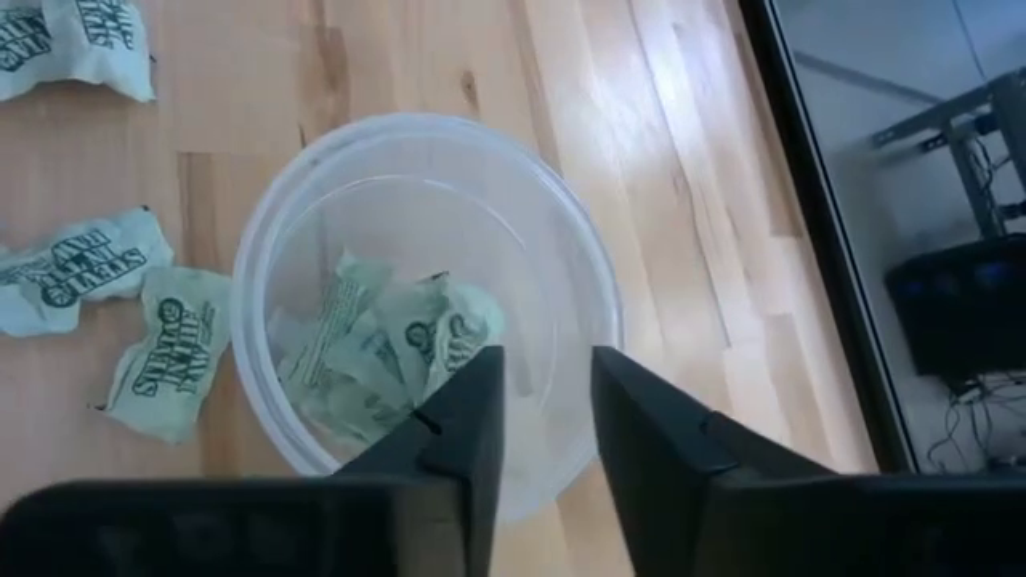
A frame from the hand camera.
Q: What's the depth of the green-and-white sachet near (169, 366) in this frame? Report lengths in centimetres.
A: 16.2 centimetres
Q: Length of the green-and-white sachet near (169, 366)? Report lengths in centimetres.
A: 5.1 centimetres
